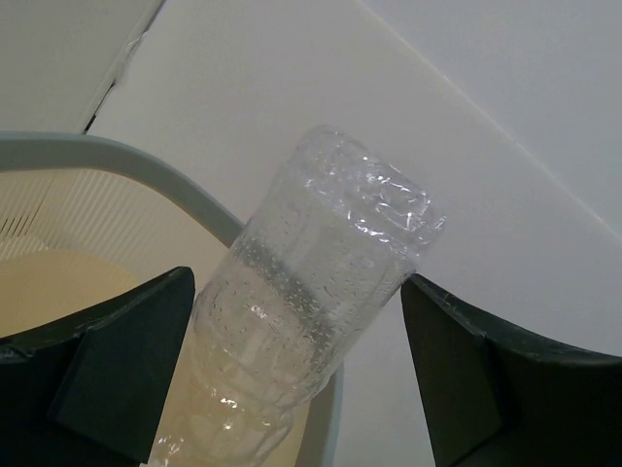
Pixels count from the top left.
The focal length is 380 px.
### Give the pixel coordinates of the bin. Not visible? Then just say "NOT_FOUND".
(x=108, y=155)

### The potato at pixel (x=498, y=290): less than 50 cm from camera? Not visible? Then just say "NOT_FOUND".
NOT_FOUND

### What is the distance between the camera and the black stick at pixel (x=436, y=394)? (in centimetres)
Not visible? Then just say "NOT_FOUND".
NOT_FOUND

